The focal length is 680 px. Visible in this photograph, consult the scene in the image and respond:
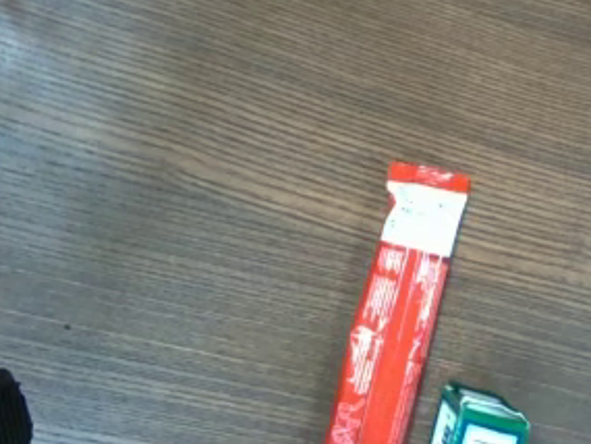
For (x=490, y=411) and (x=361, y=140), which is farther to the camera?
(x=361, y=140)

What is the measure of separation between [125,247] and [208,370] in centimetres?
5.4

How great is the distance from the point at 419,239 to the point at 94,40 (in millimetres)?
142

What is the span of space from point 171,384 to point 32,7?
14.8cm

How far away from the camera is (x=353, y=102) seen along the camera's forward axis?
25.8 centimetres

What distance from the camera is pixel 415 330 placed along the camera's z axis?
0.817 ft

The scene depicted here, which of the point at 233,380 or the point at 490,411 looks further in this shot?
the point at 233,380

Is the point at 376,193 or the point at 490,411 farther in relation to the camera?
the point at 376,193

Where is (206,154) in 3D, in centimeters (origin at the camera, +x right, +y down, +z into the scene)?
(-3.3, -2.6, 25.6)

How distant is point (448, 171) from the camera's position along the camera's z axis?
25.9 cm

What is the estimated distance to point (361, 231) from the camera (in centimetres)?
25.7

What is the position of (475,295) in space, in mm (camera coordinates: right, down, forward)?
(70, 29, 259)

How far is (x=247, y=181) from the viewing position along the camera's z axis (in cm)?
25.6

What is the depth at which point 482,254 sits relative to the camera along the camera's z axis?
259 millimetres

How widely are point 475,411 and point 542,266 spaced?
6.8cm

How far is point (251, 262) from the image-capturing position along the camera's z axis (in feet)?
0.84

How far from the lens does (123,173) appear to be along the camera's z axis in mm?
255

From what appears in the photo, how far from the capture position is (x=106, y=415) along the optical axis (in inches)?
10.05

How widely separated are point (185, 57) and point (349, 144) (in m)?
0.07

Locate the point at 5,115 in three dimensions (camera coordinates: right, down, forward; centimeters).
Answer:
(-10.5, -3.9, 25.4)

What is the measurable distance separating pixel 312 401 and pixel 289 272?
0.159 ft
